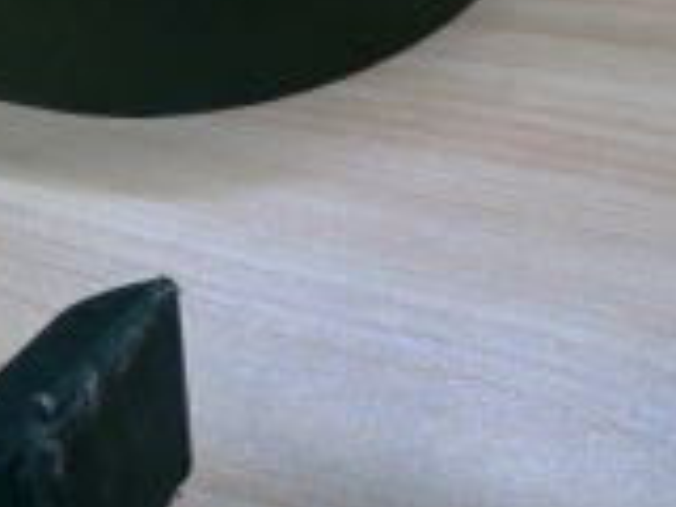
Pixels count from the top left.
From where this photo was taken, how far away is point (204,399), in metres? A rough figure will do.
0.13
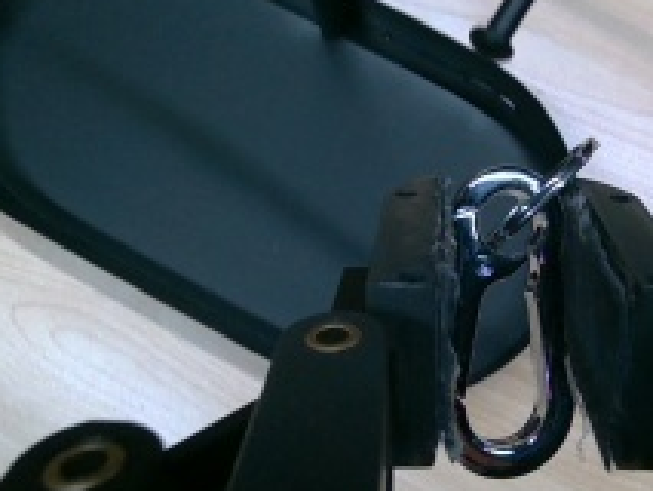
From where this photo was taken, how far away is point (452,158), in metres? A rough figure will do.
0.30
